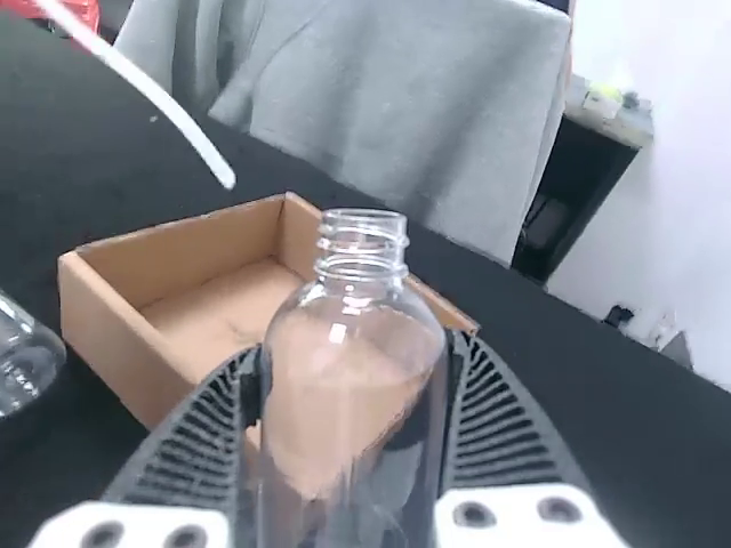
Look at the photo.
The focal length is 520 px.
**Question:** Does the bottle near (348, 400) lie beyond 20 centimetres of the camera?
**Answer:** No.

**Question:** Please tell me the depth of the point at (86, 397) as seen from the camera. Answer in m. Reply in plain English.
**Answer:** The distance from the camera to the point at (86, 397) is 0.24 metres.

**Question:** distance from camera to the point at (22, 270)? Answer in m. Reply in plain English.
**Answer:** In this image, the depth of the point at (22, 270) is roughly 0.30 metres.

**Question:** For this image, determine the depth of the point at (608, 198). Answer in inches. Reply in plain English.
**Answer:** In this image, the depth of the point at (608, 198) is roughly 42 inches.

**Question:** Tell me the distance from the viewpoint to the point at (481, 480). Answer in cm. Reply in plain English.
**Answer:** The point at (481, 480) lies at roughly 8 centimetres from the camera.

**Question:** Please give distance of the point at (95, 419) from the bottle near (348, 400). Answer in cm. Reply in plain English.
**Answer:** The distance separating the point at (95, 419) and the bottle near (348, 400) is roughly 17 centimetres.

